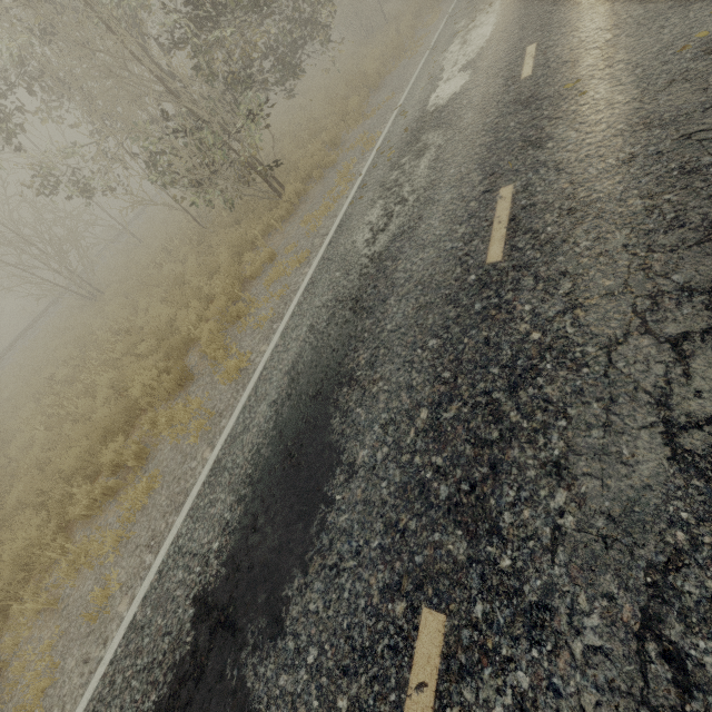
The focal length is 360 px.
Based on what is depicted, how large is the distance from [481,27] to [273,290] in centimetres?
981

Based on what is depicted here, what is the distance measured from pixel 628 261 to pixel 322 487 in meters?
3.57

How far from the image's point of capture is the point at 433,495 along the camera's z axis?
9.55 ft

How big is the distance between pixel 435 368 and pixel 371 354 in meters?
0.95

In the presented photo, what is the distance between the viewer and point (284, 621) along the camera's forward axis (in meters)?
2.98

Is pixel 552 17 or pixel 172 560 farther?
pixel 552 17

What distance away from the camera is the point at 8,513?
290 inches

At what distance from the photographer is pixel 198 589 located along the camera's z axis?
3732 millimetres

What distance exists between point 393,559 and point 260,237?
28.9 feet

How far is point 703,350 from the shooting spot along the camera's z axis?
2508mm

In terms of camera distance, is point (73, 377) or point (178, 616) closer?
point (178, 616)

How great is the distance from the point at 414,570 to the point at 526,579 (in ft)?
2.55

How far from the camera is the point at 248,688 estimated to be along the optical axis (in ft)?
9.23

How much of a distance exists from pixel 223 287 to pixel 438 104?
6.59 meters

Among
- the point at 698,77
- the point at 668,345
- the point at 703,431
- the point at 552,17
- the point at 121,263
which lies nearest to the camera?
the point at 703,431

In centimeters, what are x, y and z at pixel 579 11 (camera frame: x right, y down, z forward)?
(441, -681, 704)

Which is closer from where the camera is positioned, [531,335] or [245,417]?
[531,335]

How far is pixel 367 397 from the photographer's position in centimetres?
397

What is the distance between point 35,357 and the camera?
57.5ft

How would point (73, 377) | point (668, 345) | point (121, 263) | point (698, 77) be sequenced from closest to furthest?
point (668, 345)
point (698, 77)
point (73, 377)
point (121, 263)

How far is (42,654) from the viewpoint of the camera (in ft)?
15.6

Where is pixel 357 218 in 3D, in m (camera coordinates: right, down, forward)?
(0.03, -2.74, 7.10)

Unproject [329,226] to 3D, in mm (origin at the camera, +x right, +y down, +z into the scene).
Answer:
(-592, -2932, 8055)
